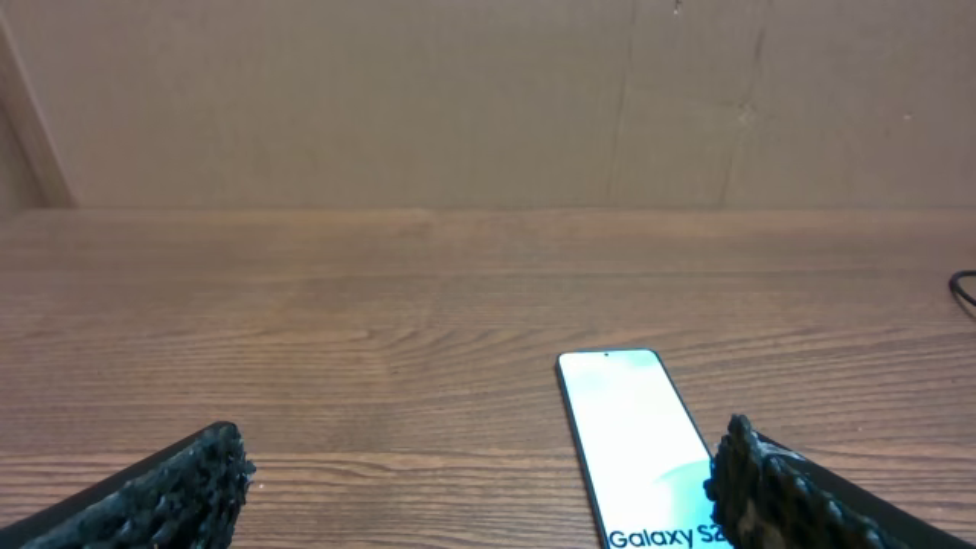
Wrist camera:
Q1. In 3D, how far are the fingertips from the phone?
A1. Approximately 221 millimetres.

